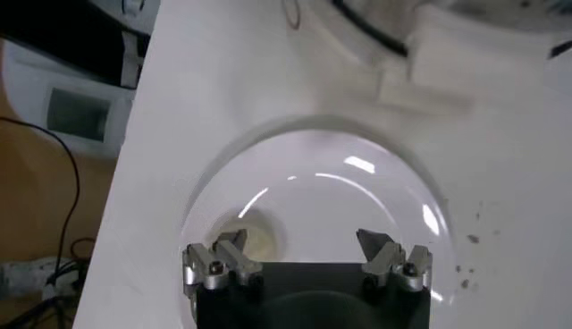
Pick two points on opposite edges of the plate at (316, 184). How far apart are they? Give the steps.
Real size ≈ 29.5 cm
Edges: (213, 176), (452, 249)
Size in pixels = √((452 − 213)² + (249 − 176)²) = 250 px
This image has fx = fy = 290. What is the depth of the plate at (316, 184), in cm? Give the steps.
Depth = focal length × real size / size in pixels = 290 × 29.5 / 250 = 34.2 cm
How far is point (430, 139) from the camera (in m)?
0.372
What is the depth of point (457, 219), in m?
0.368
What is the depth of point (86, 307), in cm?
33.5
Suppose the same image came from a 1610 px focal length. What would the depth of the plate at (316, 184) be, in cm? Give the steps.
Depth = focal length × real size / size in pixels = 1610 × 29.5 / 250 = 190.0 cm
